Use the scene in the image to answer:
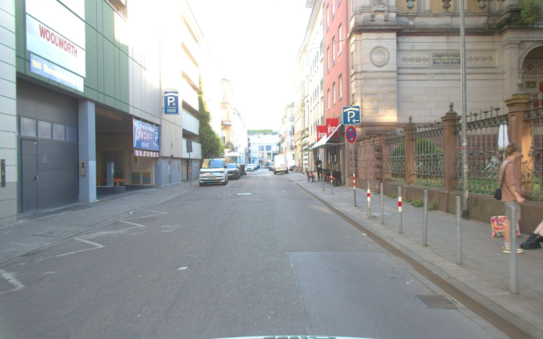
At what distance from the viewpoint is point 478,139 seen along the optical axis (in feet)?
36.1

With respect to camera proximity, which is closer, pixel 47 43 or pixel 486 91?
pixel 47 43

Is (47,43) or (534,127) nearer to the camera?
(534,127)

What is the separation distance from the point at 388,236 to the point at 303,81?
48214 millimetres

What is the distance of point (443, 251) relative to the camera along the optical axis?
734cm

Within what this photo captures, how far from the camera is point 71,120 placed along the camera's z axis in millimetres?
17535

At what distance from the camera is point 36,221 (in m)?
12.3

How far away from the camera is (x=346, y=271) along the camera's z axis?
653 cm

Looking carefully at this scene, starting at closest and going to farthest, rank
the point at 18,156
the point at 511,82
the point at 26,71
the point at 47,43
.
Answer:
1. the point at 18,156
2. the point at 26,71
3. the point at 47,43
4. the point at 511,82

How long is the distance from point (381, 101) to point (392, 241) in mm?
16666

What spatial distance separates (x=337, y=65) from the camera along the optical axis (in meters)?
29.6

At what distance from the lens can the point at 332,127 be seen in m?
28.6

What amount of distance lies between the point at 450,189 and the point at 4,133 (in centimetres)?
1170

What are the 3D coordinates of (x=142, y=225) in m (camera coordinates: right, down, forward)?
(-3.44, 1.45, 11.78)

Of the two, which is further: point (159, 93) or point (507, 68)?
point (159, 93)

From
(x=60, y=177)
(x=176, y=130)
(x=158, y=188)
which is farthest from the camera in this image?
(x=176, y=130)

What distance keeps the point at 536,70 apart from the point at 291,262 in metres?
24.5

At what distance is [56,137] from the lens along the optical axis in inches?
727

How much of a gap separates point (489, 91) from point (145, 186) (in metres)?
20.7

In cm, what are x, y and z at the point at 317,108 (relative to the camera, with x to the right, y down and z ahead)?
(378, -508, 4175)

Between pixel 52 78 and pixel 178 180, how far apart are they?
21987 millimetres

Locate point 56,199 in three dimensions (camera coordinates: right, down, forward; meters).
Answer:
(-7.73, 1.09, 16.06)

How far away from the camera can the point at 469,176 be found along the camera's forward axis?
37.8ft
